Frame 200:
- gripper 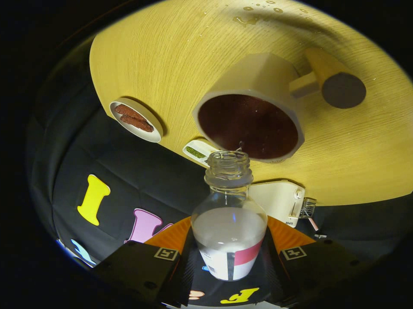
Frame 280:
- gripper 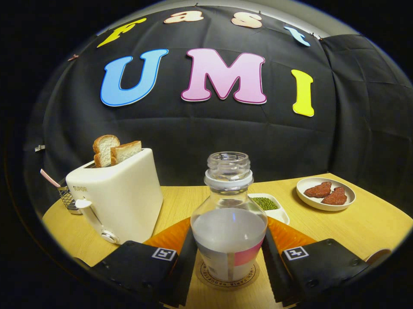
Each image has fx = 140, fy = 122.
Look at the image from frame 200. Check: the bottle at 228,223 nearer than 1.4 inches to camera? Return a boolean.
false
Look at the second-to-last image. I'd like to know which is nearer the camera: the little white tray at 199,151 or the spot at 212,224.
Pretty sure it's the spot at 212,224.
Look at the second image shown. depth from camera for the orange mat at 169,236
3.7 inches.
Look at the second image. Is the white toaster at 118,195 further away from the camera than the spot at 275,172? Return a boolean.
false
